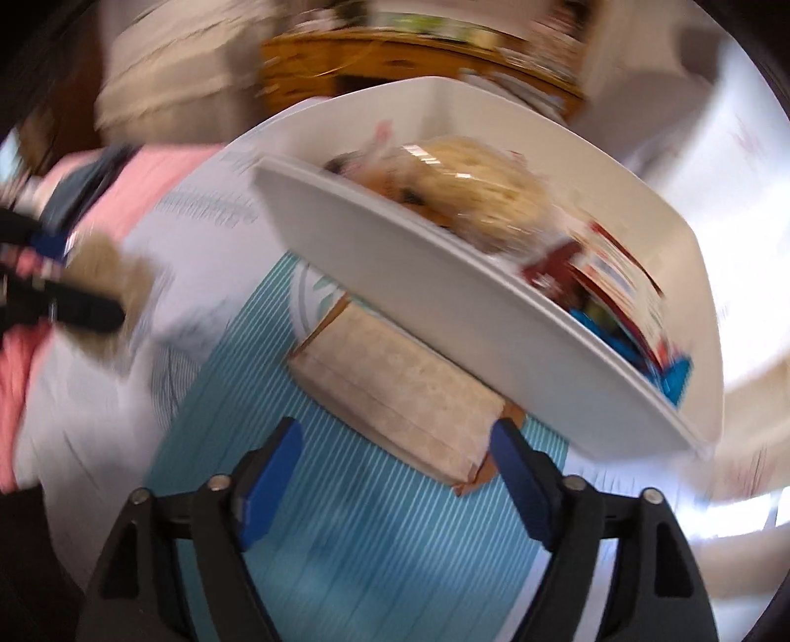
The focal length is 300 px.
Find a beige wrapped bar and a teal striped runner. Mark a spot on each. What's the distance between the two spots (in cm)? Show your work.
Beige wrapped bar: at (404, 395), depth ≈ 16.1 cm
Teal striped runner: at (345, 543), depth ≈ 13.3 cm
Offset across the image ≈ 8.6 cm
Depth offset = 16.1 - 13.3 = 2.8 cm
Straight-line distance = sqrt(offset across the image^2 + depth offset^2) = sqrt(8.6^2 + 2.8^2) = 9.0 cm
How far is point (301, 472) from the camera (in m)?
0.149
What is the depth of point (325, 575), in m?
0.123
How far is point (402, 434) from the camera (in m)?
0.151
